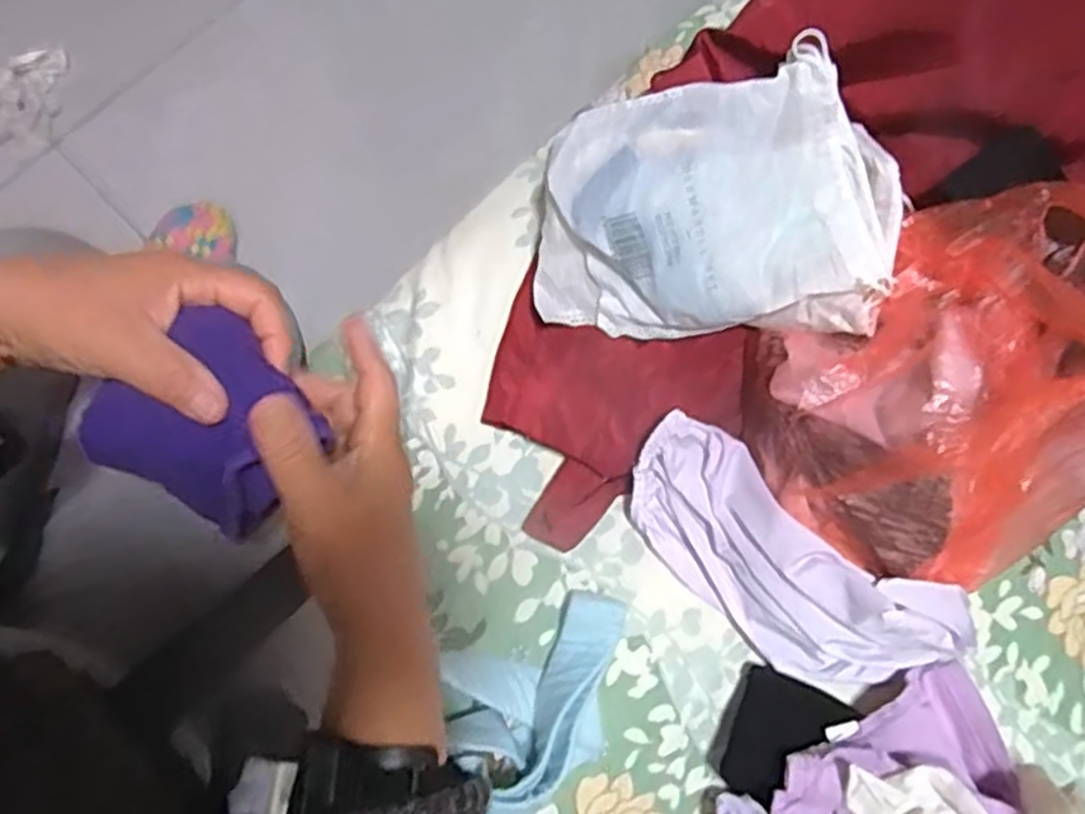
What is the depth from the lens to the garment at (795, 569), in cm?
50.9
